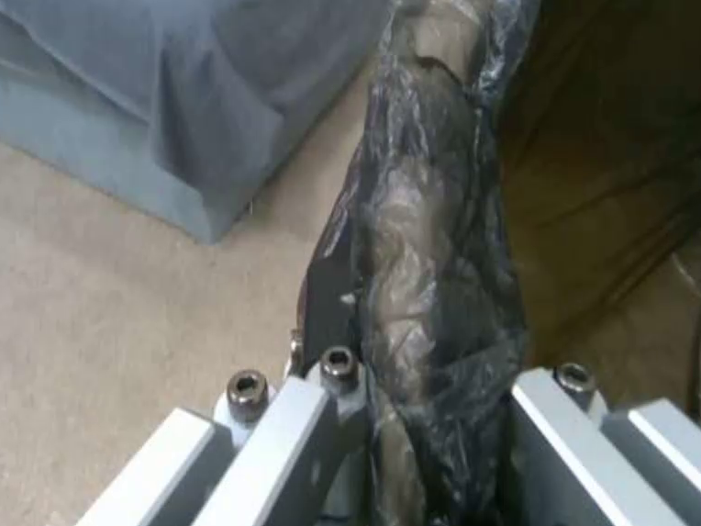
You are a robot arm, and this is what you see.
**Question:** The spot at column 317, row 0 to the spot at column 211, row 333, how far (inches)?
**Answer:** ~16 in

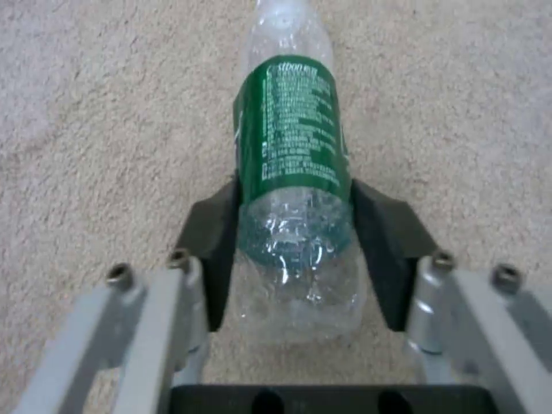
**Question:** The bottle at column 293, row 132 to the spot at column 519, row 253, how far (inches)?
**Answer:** ~5 in

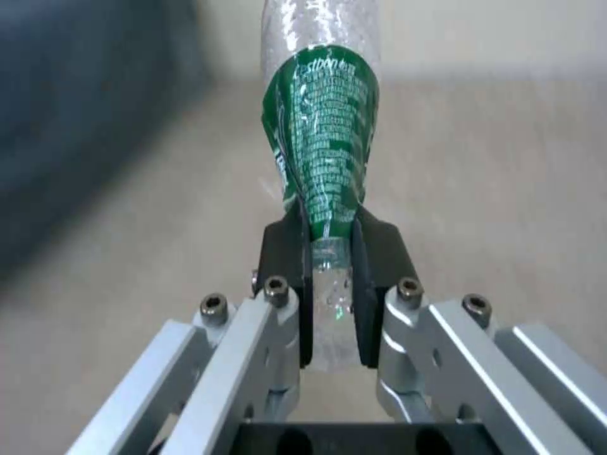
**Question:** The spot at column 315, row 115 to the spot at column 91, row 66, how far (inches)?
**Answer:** ~25 in

